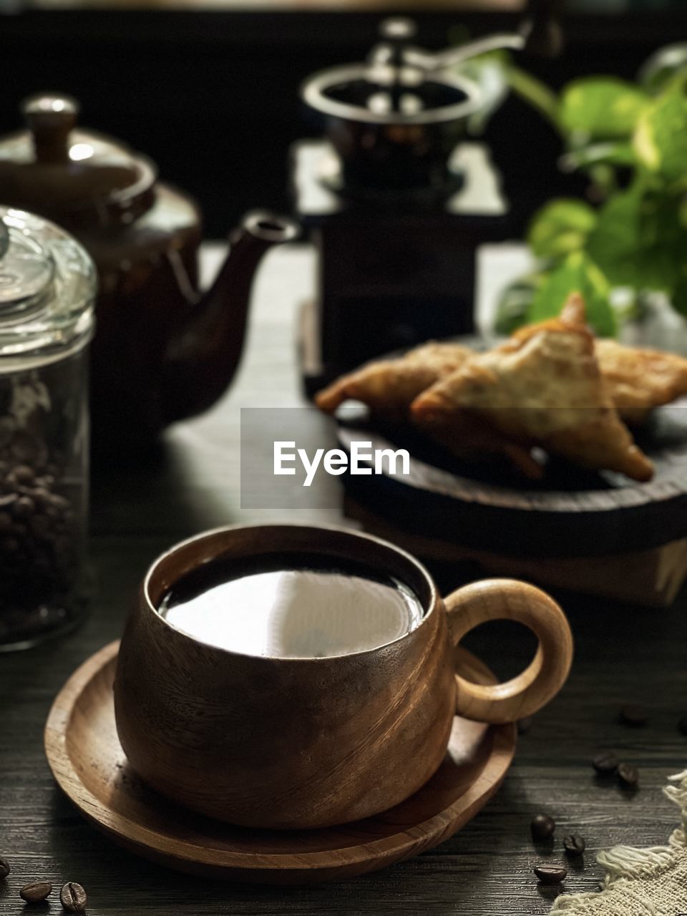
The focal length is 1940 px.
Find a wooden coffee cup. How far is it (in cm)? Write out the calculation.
Location: (316, 700)
Opposite edges: (118, 723), (569, 653)
Span in pixels = √((569 − 118)² + (723 − 653)²) = 456 px
True span ≈ 13.6 cm
Distance from the camera = focal length × true span / span in pixels = 1940 × 13.6 / 456 = 57.9 cm
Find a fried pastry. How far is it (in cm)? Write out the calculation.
Location: (542, 396)
Opposite edges: (451, 373), (650, 461)
Span in pixels = √((650 − 451)² + (461 − 373)²) = 218 px
True span ≈ 8.1 cm
Distance from the camera = focal length × true span / span in pixels = 1940 × 8.1 / 218 = 72.1 cm
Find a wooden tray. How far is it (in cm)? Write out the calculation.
Location: (254, 848)
Opposite edges: (56, 778), (474, 815)
Span in pixels = √((474 − 56)² + (815 − 778)²) = 420 px
True span ≈ 12.9 cm
Distance from the camera = focal length × true span / span in pixels = 1940 × 12.9 / 420 = 59.6 cm
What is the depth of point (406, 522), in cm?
71.7
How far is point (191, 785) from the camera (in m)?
0.58
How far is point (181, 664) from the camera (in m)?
0.58
